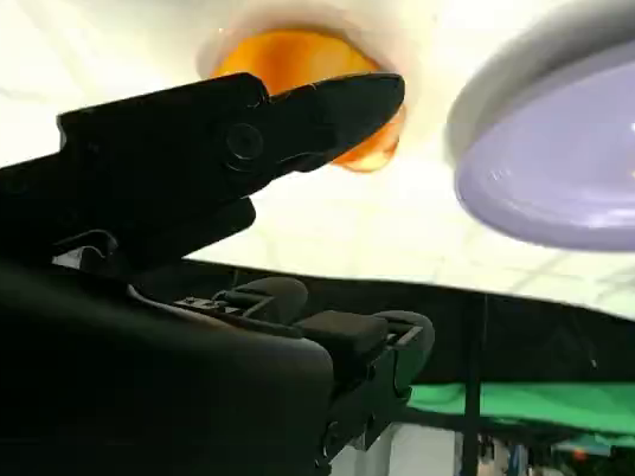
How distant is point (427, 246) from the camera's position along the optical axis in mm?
405

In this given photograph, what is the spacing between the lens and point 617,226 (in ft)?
0.984

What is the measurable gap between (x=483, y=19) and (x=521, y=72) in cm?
3.6

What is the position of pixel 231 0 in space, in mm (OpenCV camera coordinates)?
(-36, -101, 199)

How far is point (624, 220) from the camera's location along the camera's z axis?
0.969 feet

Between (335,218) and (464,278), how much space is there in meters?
0.164

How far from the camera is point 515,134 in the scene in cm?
24.3

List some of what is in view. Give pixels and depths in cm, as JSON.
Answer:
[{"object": "orange bread", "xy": [301, 65], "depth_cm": 20.3}]

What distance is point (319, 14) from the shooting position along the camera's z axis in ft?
0.652

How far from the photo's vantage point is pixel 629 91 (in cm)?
20.7

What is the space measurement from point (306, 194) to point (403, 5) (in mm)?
187

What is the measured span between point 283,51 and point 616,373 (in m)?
0.853

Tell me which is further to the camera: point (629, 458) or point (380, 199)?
point (629, 458)

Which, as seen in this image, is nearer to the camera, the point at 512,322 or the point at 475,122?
the point at 475,122

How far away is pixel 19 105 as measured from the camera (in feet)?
0.974

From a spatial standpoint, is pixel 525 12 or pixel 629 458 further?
pixel 629 458

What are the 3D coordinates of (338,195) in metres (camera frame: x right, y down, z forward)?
(0.016, -0.031, 0.348)

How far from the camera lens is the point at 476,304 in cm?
83.3
